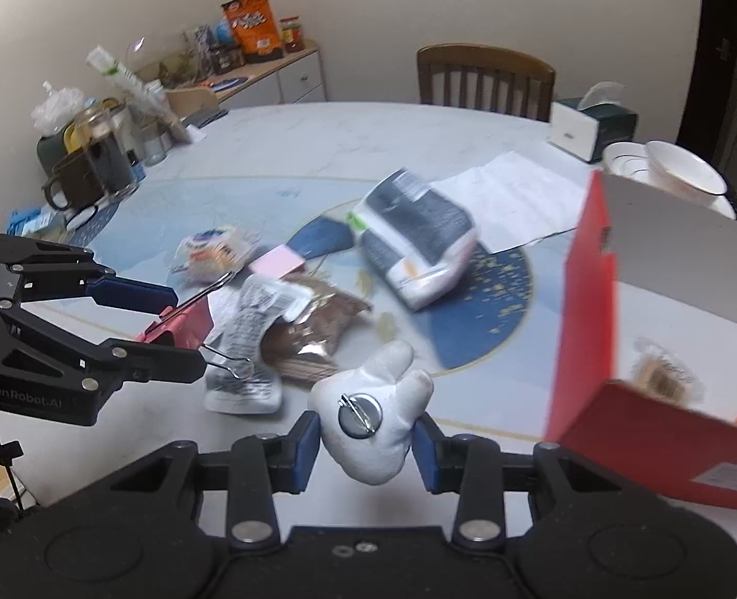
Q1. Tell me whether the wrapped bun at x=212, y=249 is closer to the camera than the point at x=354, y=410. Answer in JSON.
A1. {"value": false}

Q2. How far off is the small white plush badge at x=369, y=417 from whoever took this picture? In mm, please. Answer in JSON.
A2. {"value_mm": 130}

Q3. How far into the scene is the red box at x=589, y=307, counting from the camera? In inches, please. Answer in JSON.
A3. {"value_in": 8.2}

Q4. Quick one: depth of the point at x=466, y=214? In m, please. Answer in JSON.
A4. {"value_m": 0.303}

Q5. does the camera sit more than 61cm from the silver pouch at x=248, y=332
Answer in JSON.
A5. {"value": false}

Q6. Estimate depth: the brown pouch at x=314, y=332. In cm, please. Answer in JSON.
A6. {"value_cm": 27.1}

